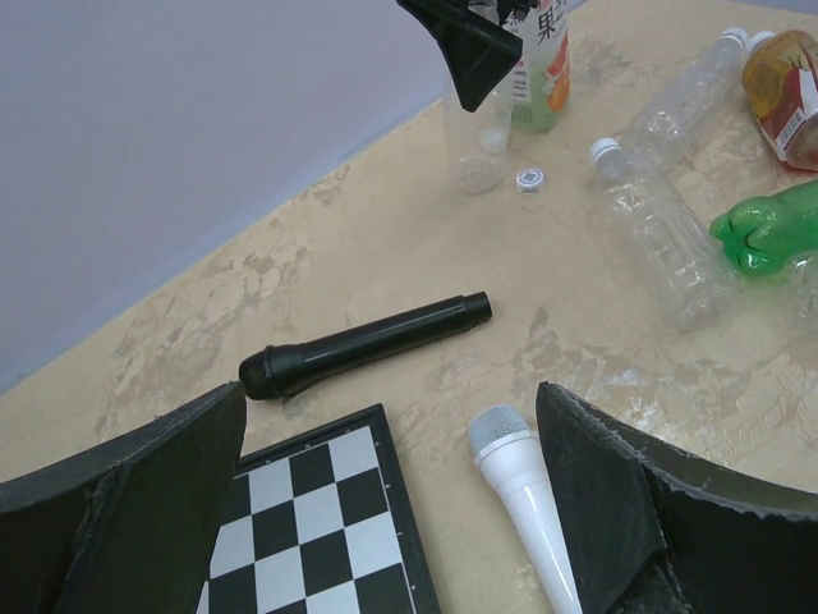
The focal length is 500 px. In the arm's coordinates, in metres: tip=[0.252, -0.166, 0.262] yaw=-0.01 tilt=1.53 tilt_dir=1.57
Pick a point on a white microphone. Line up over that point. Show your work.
White microphone: pixel (509, 461)
Going straight down, the gripper lands at: (504, 572)
Gap right in the image ≈ 0.016 m
Gap up in the image ≈ 0.058 m
Image right, in the arm's axes = (cos(yaw), sin(yaw)) = (cos(-0.01), sin(-0.01)) = (1.000, -0.010)
Image up, in the arm's axes = (-sin(yaw), cos(yaw)) = (0.010, 1.000)
Move = gap right × image right + gap up × image up = 0.016 × (1.000, -0.010) + 0.058 × (0.010, 1.000) = (0.017, 0.058) m
Target = tip + move = (0.252, -0.166) + (0.017, 0.058) = (0.269, -0.108) m
Distance to move = √(0.017² + 0.058²) = 0.060 m
Lined up before moving (within 0.02 m)? 0.060 ≥ 0.02, so no
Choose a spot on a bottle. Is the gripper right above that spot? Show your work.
Bottle: pixel (678, 259)
Going straight down, the gripper lands at: (504, 572)
Gap right in the image ≈ 0.173 m
Gap up in the image ≈ 0.214 m
Image right, in the arm's axes = (cos(yaw), sin(yaw)) = (cos(-0.01), sin(-0.01)) = (1.000, -0.010)
Image up, in the arm's axes = (-sin(yaw), cos(yaw)) = (0.010, 1.000)
Move = gap right × image right + gap up × image up = 0.173 × (1.000, -0.010) + 0.214 × (0.010, 1.000) = (0.175, 0.212) m
Target = tip + move = (0.252, -0.166) + (0.175, 0.212) = (0.427, 0.046) m
Distance to move = √(0.175² + 0.212²) = 0.275 m
Lined up (within 0.02 m)? 0.275 ≥ 0.02, so no
